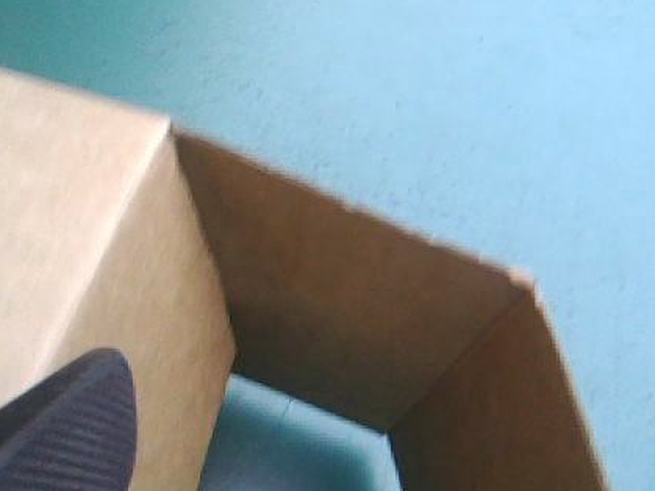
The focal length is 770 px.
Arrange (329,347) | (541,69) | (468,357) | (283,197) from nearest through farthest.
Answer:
(283,197)
(468,357)
(329,347)
(541,69)

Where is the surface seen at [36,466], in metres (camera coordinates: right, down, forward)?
(-0.034, 0.026, 0.096)

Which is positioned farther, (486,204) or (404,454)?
(486,204)

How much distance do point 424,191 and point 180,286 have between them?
0.746ft

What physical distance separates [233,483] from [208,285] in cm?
12.3

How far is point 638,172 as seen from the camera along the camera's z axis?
48.6 cm

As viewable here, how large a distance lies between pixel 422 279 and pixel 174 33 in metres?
0.29

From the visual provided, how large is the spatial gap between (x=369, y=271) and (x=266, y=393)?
6.05 inches

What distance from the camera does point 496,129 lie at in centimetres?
47.9

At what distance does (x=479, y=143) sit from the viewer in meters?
0.47

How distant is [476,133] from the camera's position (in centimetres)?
47.4

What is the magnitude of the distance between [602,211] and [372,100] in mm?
158

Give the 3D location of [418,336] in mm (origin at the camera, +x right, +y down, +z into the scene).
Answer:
(31, 32, 267)

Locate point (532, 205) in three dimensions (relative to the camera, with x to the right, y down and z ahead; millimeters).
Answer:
(124, -24, 457)

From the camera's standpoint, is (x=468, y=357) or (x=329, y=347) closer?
(x=468, y=357)

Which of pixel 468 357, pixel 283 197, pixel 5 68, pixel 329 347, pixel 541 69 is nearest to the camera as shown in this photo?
pixel 283 197

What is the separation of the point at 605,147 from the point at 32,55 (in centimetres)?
34.9

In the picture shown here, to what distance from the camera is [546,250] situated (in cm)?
44.4

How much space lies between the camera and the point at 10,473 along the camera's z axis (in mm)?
90

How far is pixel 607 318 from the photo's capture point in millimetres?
432

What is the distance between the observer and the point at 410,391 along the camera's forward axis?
1.008 feet

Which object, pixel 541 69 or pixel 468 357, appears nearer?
pixel 468 357

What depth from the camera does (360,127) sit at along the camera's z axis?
0.46 m
